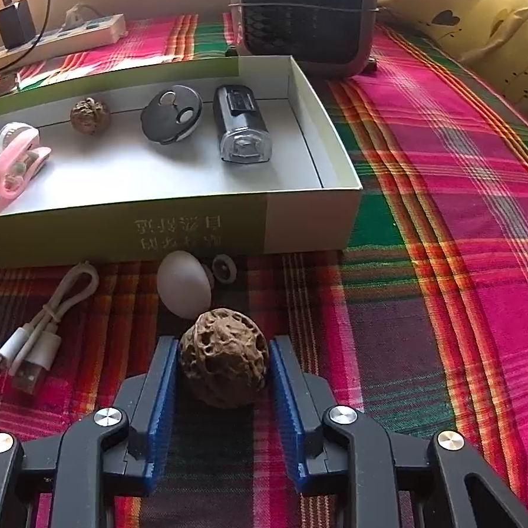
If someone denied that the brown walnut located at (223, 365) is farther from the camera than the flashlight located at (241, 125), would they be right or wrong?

right

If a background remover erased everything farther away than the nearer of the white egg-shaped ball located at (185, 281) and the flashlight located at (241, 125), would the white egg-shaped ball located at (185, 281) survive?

yes

